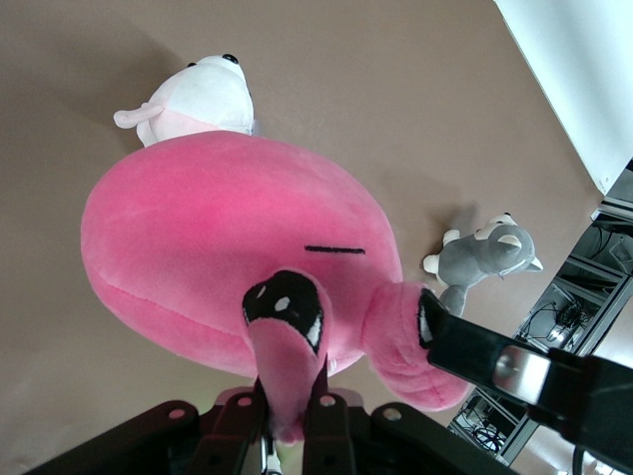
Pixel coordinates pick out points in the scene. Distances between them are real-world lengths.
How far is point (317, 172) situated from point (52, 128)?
41.0 cm

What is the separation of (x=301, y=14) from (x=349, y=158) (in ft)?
0.729

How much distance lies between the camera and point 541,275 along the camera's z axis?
3.422 ft

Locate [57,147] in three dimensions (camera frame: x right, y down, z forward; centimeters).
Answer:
(-30.4, -10.6, 45.4)

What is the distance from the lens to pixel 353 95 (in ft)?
1.993

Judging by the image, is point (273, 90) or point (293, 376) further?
point (273, 90)

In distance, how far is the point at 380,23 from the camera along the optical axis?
0.586 m

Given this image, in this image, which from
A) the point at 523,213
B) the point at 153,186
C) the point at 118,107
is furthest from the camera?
the point at 523,213

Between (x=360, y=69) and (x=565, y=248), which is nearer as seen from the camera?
(x=360, y=69)

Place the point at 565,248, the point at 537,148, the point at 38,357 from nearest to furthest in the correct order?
1. the point at 38,357
2. the point at 537,148
3. the point at 565,248

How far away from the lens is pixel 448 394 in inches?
6.89

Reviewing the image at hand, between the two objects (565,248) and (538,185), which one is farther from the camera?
(565,248)

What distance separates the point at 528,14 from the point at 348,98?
401 mm

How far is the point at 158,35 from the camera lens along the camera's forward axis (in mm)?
461

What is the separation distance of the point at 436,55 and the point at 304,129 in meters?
0.273

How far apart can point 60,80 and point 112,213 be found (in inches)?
14.83

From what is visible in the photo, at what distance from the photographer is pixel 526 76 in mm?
769

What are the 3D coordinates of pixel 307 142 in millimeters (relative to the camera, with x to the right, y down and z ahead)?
(-14, -147, 599)

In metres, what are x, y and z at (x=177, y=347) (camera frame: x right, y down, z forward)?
(-0.059, 0.047, 0.163)

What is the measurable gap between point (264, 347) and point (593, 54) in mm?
1022

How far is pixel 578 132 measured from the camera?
89.8 centimetres

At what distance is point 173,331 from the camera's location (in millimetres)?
160

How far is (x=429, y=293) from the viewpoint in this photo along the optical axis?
0.178 metres
